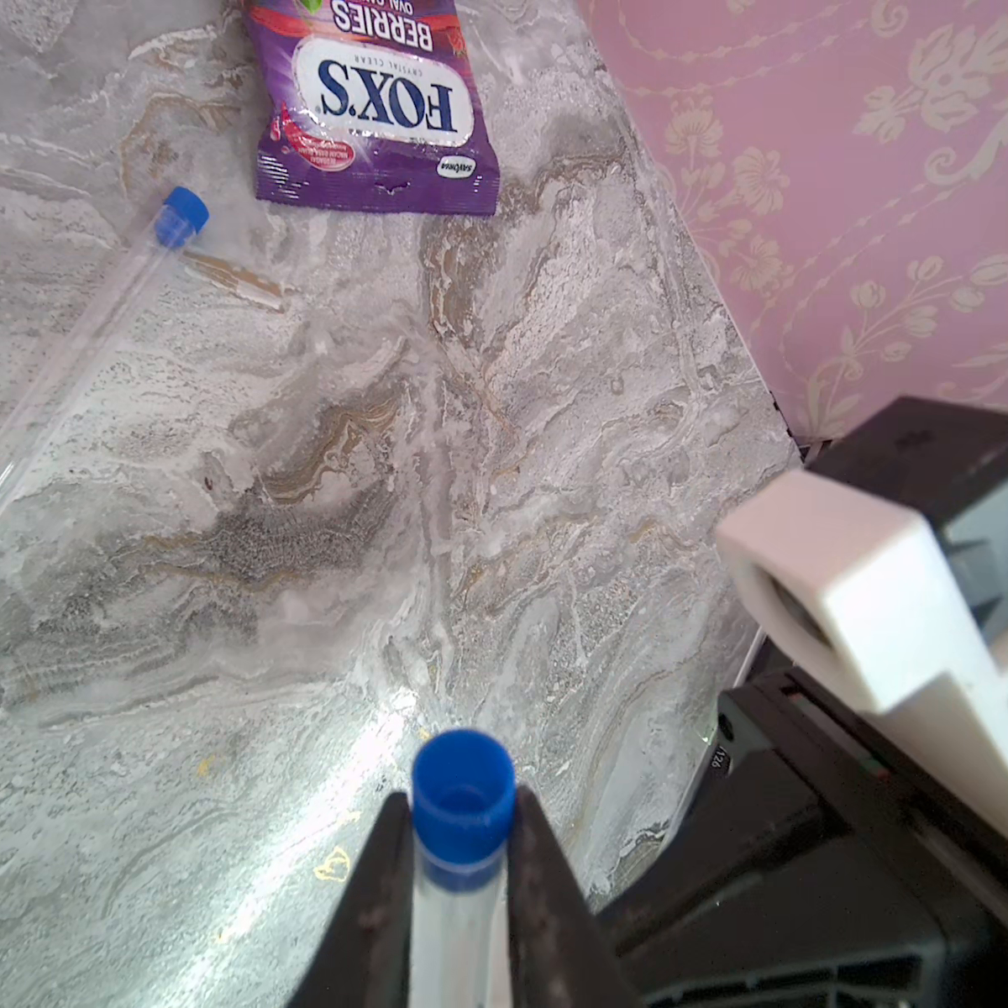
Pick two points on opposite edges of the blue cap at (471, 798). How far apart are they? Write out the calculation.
Actual size ≈ 1.5 cm
Edges: (412, 798), (513, 798)
Apparent size = 513 − 412 = 101 px
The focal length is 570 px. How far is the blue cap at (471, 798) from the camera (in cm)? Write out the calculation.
Depth = focal length × actual size / apparent size = 570 × 1.5 / 101 = 8.5 cm
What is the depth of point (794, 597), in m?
0.102
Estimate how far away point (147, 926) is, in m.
0.214
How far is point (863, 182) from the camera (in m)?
0.420
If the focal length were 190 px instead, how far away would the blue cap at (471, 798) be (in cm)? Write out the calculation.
Depth = focal length × actual size / apparent size = 190 × 1.5 / 101 = 2.8 cm
